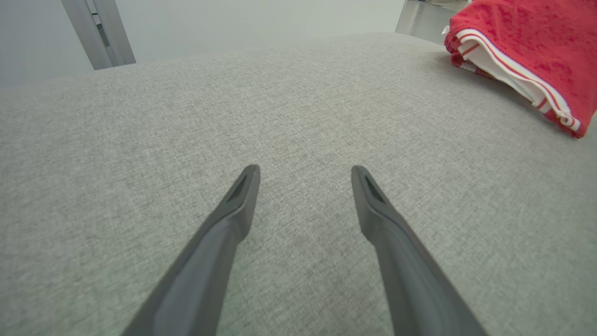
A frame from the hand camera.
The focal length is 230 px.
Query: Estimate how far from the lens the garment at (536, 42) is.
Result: approximately 0.232 m
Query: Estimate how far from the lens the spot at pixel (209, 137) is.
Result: approximately 0.142 m
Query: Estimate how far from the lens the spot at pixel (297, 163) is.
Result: approximately 0.135 m
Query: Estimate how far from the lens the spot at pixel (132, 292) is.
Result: approximately 0.078 m
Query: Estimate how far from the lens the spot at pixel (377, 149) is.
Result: approximately 0.155 m
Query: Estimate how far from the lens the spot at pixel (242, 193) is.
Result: approximately 0.084 m
